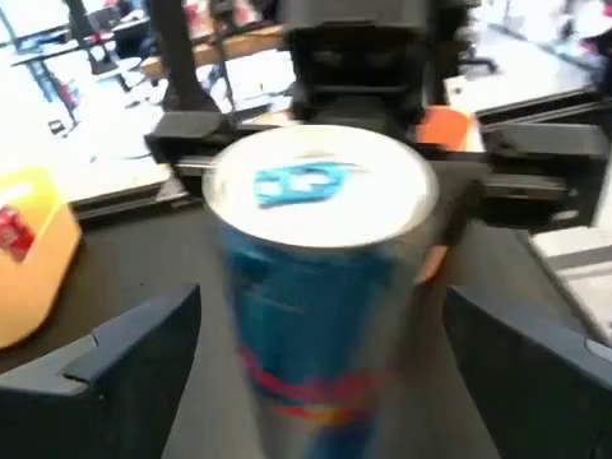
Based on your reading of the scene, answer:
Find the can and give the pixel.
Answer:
(314, 267)

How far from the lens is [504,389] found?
0.275 feet

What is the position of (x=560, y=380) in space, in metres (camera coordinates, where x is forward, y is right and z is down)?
(0.069, 0.042, 0.025)

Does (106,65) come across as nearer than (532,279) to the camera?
No

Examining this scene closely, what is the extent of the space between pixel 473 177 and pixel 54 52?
4.231m

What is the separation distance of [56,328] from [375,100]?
1.539 ft

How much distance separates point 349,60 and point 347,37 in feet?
0.037

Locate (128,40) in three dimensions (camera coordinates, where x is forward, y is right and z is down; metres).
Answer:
(3.011, -1.328, -1.411)

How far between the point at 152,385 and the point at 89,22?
3259mm

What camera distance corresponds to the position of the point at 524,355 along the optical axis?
0.255 ft

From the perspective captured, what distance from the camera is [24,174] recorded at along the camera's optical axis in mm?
585

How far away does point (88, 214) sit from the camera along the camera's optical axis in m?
0.660

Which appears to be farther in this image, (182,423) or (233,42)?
(233,42)

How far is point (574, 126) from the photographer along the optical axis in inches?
6.26

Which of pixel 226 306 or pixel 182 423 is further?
pixel 226 306

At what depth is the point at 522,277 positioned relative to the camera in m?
0.396

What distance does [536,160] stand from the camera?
155mm

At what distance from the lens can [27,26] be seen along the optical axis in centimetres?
333.7
